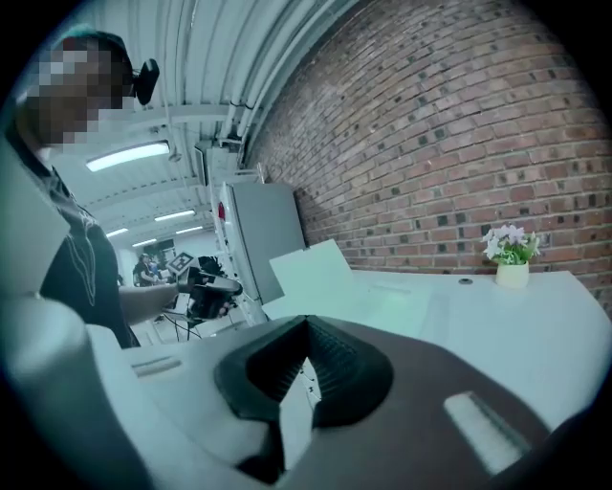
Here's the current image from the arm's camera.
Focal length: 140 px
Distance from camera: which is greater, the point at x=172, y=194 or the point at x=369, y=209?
The point at x=172, y=194.
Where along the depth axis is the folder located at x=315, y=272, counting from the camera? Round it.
52 centimeters.
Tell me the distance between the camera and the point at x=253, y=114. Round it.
126 centimeters.
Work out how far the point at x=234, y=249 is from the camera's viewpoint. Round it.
110 centimeters.
